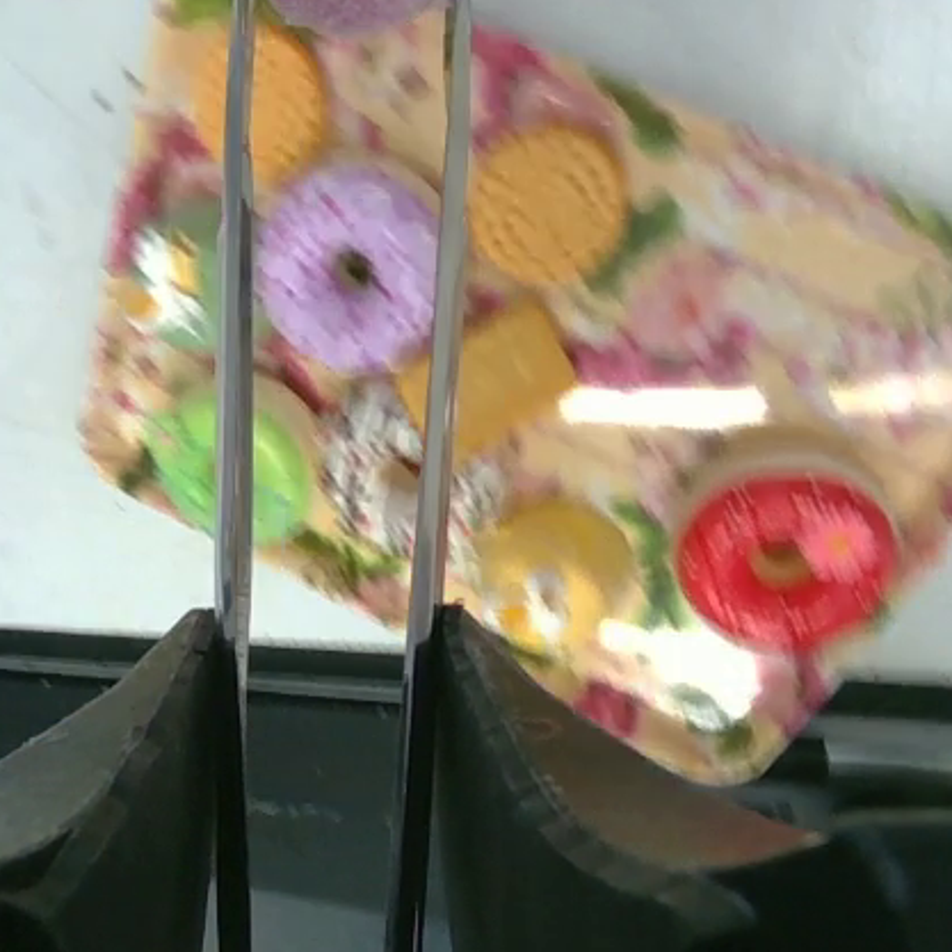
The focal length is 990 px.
(1) Is the purple donut located at (345, 243)'s width under 0.03 m?
Solution: No.
(2) From where the camera stands, is the green donut located at (183, 425) or the purple donut located at (345, 243) closer?
Solution: The purple donut.
(3) Let me know the depth of the flowered tray located at (795, 327). I need it in metres. Round it.
Solution: 0.30 m.
